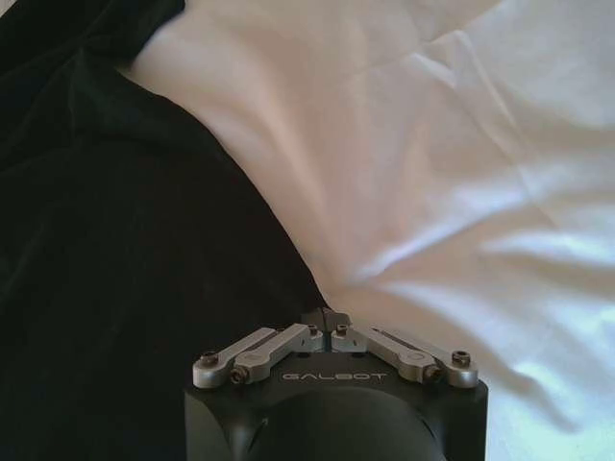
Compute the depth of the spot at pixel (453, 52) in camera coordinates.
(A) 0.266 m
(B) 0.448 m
A
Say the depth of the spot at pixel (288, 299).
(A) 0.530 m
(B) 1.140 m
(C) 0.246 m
C
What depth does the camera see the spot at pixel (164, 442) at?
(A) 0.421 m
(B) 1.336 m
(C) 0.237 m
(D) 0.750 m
C
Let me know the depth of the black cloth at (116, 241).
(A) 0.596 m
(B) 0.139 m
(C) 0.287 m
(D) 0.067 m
C
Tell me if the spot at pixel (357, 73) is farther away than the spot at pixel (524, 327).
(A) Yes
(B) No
A
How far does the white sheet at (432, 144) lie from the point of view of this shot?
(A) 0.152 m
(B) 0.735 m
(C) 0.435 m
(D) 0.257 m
D
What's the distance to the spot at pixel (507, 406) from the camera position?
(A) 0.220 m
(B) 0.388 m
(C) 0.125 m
A
